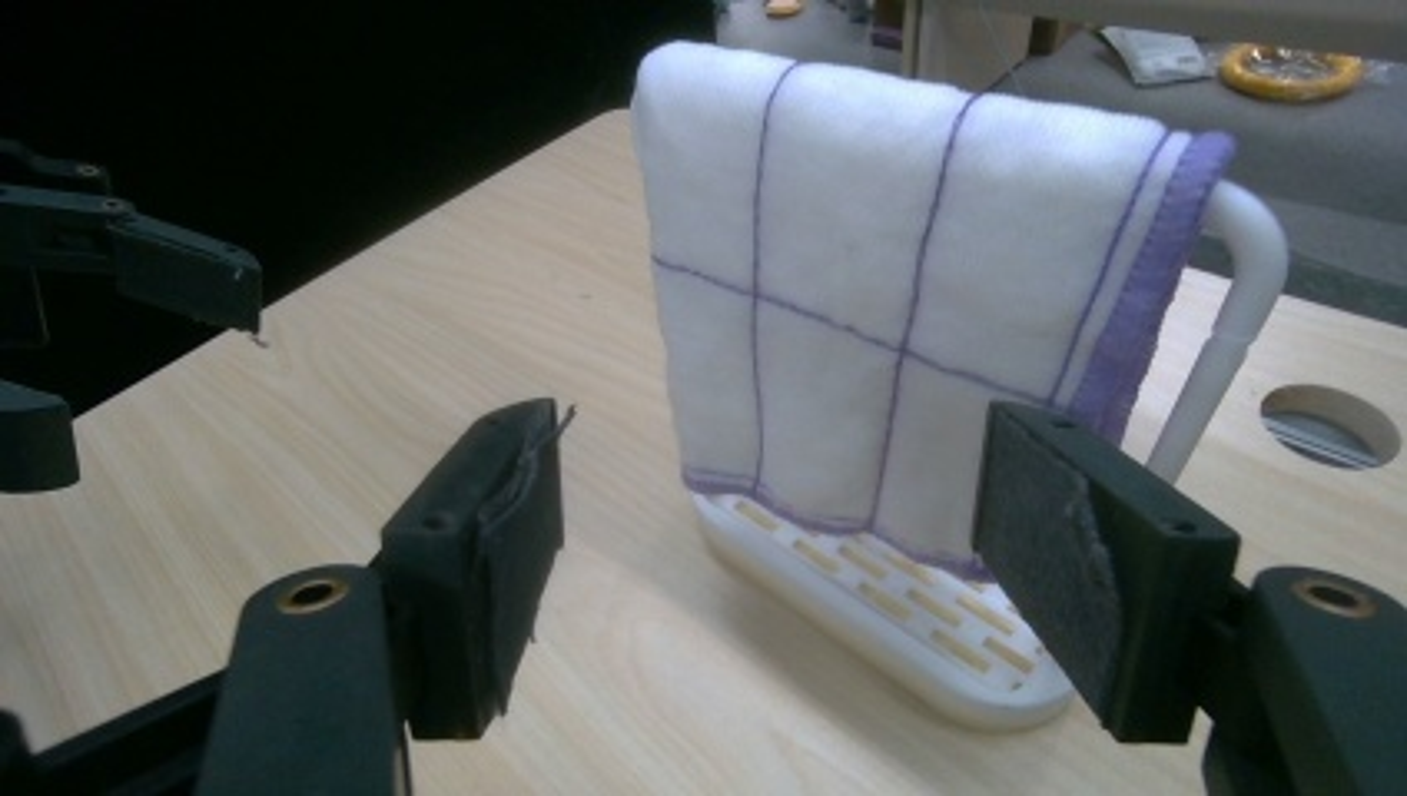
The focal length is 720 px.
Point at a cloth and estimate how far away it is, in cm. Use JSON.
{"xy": [920, 240], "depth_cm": 15.7}
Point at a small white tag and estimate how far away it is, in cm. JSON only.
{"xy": [1166, 58], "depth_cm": 172.6}
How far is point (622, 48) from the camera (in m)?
1.432
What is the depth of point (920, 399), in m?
0.184
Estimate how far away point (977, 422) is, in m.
0.178
